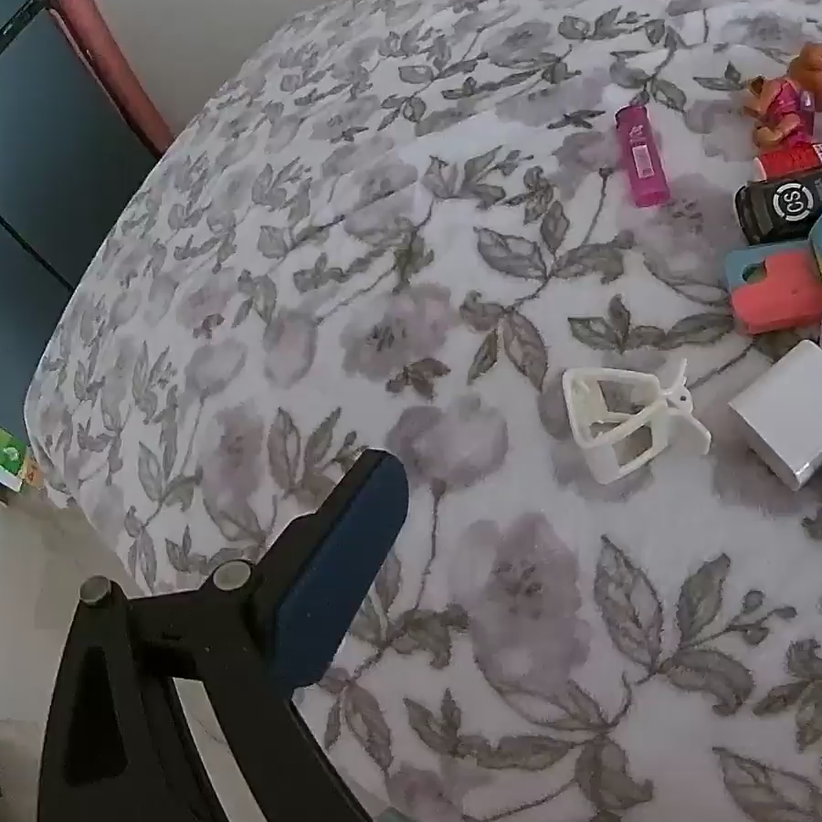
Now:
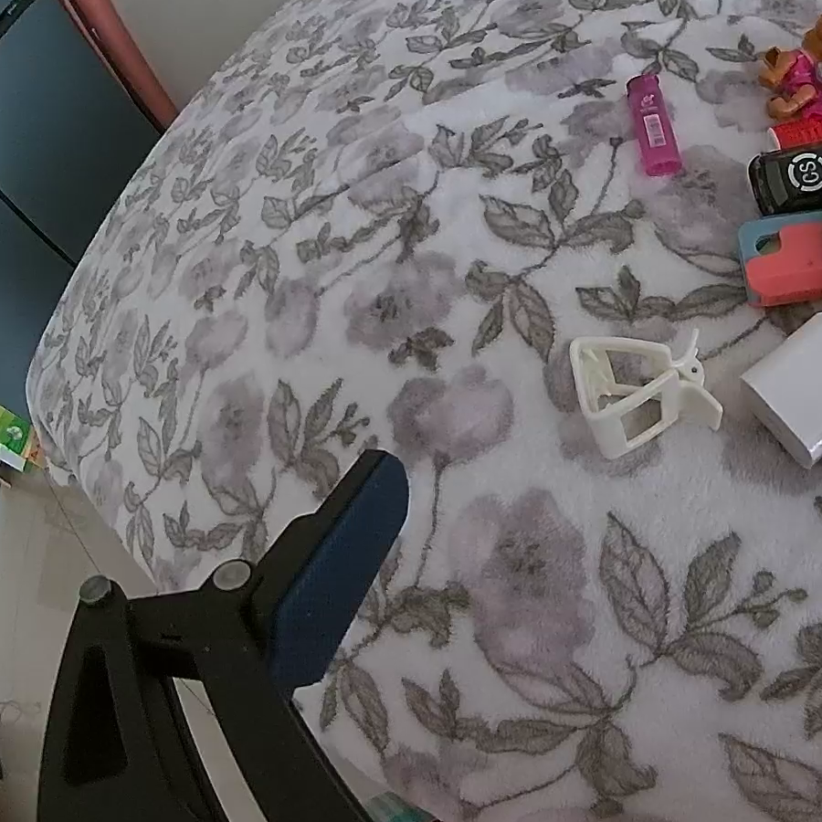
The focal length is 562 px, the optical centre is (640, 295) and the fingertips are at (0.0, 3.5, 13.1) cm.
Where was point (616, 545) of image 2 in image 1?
[609, 567]
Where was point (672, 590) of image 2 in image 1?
[665, 609]
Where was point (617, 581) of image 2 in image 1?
[612, 601]
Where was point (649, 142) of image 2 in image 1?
[638, 172]
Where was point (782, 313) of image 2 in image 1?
[768, 340]
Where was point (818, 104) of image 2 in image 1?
[803, 132]
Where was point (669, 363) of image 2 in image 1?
[659, 391]
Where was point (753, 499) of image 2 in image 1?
[743, 521]
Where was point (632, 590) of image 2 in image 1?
[626, 610]
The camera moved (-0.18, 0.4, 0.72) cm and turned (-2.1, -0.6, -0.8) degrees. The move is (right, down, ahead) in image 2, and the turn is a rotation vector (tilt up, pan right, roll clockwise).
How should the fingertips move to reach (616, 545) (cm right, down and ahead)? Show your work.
Match in image 1: (609, 567)
Lens distortion: too large to triangulate
Estimated depth ≈ 20.0 cm
Right of the camera ≈ -0.9 cm
Down from the camera ≈ 9.6 cm
Offset = (right, down, depth) - fingertips = (-0.9, 9.6, 20.0) - (0.0, 3.5, 13.1) = (-0.9, 6.1, 6.9) cm
Between the fingers? no
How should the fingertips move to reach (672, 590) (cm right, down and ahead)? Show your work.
Match in image 1: (665, 609)
Lens distortion: too large to triangulate
Estimated depth ≈ 18.8 cm
Right of the camera ≈ 1.2 cm
Down from the camera ≈ 11.0 cm
Offset = (right, down, depth) - fingertips = (1.2, 11.0, 18.8) - (0.0, 3.5, 13.1) = (1.2, 7.5, 5.7) cm
Between the fingers? no
